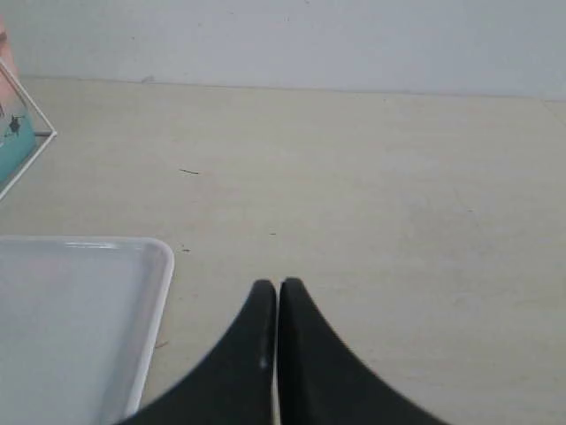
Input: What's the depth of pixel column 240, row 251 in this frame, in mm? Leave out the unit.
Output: 380
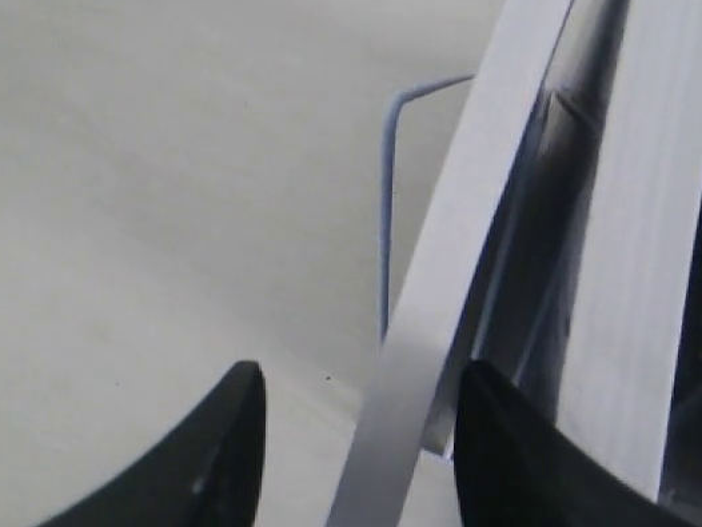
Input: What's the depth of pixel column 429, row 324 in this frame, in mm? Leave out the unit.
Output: 108
